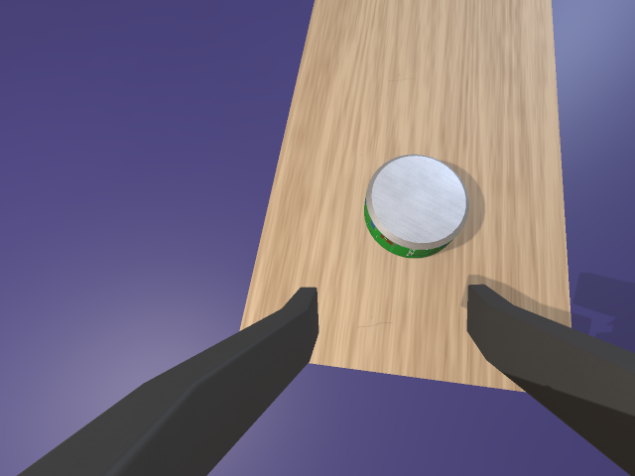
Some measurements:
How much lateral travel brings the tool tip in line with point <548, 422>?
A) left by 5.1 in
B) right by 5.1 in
B
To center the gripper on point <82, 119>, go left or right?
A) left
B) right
A
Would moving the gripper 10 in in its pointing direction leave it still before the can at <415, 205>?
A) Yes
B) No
B
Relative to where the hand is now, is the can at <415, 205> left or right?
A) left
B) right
B
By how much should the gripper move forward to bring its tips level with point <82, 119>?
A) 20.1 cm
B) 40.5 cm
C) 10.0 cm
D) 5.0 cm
A
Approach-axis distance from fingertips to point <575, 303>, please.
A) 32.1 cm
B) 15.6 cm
B
